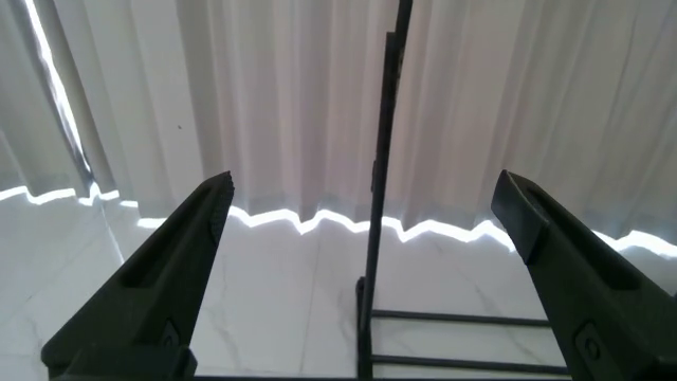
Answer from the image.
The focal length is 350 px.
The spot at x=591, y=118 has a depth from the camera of 111.6 cm.
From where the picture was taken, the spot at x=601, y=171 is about 120.9 cm away.
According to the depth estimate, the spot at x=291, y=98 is 111.2 cm from the camera.
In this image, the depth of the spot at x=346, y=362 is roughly 84.4 cm.
